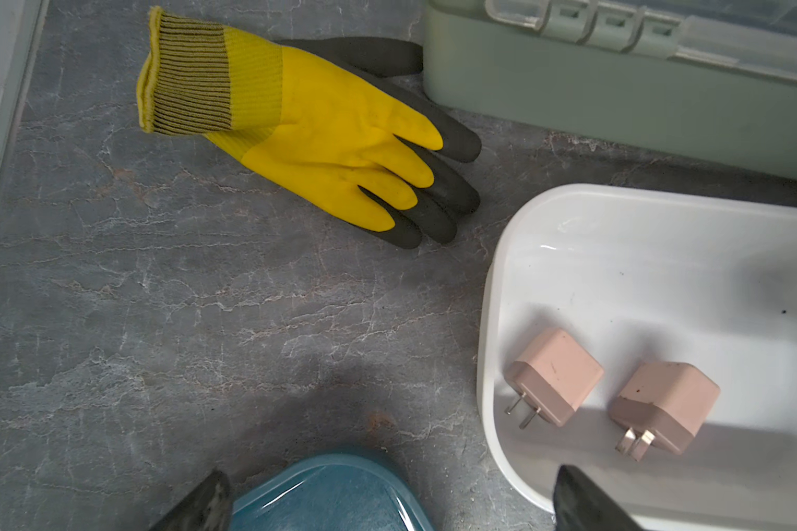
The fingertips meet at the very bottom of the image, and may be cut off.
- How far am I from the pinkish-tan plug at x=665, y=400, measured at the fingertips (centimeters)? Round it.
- Looks like 19 centimetres.
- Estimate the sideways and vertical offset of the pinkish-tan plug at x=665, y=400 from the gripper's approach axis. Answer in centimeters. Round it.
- Go 16 centimetres right and 5 centimetres down.
